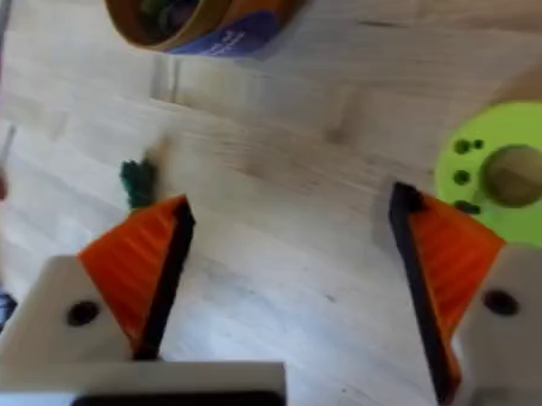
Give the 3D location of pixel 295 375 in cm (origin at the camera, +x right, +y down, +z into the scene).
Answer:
(2.1, 15.0, 38.2)

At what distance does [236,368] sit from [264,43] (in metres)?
0.322

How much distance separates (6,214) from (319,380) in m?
0.615

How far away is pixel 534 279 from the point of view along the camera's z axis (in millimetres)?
154

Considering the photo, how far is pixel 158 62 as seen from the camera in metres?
0.487

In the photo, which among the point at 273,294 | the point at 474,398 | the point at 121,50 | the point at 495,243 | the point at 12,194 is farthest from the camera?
the point at 12,194

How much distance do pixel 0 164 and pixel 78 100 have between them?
0.866 feet

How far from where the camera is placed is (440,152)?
0.304 meters

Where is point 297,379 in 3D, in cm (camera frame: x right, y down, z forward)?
(2.3, 15.2, 38.1)

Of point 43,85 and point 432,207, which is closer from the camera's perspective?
point 432,207

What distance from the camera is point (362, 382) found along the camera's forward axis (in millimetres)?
345

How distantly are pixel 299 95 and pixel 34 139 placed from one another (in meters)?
0.482

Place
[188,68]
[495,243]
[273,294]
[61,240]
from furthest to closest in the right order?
[61,240], [188,68], [273,294], [495,243]

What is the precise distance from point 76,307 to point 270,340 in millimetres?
286

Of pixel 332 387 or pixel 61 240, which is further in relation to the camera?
pixel 61 240

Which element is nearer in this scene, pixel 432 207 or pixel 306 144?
pixel 432 207

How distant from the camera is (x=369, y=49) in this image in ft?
1.095

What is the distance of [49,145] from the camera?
63.9cm

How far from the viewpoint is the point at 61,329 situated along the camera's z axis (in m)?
0.124

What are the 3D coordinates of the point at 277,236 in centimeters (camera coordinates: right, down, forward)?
(0.6, 3.0, 39.0)

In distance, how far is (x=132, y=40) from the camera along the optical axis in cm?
35.3

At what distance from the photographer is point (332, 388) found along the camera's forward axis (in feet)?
1.182

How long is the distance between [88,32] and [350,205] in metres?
0.441
